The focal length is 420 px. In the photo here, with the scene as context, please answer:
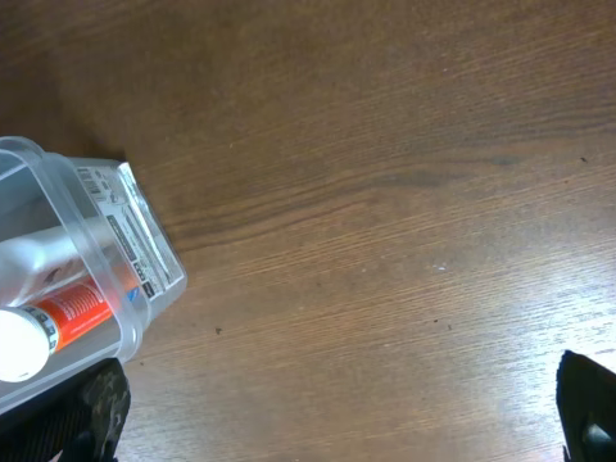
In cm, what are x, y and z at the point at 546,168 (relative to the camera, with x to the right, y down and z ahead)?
(16.3, -4.3, 27.6)

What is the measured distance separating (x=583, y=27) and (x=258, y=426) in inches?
14.65

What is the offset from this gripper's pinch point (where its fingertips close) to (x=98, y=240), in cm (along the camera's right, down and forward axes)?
(-11.8, -2.9, 13.7)

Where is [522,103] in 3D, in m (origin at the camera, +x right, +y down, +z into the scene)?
(0.144, -0.086, 0.271)

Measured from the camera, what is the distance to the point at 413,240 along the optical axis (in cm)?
29.7

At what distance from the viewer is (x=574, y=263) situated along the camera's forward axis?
0.285m

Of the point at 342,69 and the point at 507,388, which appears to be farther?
the point at 507,388

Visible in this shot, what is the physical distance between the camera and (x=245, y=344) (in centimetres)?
32.8

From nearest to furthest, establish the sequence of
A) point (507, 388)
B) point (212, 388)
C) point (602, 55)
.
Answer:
point (602, 55) < point (507, 388) < point (212, 388)

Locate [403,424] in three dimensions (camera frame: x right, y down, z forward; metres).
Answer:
(0.075, 0.152, 0.323)

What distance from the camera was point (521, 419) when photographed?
12.19 inches

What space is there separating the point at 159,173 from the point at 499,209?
24.7 centimetres

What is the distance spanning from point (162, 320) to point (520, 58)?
1.056ft

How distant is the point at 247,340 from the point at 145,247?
0.351 ft

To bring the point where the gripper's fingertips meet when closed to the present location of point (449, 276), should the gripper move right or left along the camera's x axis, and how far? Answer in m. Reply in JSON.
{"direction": "right", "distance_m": 0.099}

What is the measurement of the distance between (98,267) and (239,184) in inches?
4.55

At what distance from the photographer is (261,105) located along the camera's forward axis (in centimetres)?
29.4

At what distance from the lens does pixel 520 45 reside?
0.265 meters

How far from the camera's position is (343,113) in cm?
28.8

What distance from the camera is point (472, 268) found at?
0.967 feet

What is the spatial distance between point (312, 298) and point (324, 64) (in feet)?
0.549

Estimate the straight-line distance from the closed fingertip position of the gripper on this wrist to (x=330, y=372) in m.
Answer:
0.241

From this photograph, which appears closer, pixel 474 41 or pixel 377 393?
pixel 474 41

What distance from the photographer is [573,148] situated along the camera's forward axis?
27.2 centimetres

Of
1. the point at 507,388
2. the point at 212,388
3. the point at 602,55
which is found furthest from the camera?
the point at 212,388

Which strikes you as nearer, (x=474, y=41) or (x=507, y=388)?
(x=474, y=41)

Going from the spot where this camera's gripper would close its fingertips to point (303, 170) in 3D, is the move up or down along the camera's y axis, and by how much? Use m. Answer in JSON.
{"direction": "up", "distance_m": 0.078}
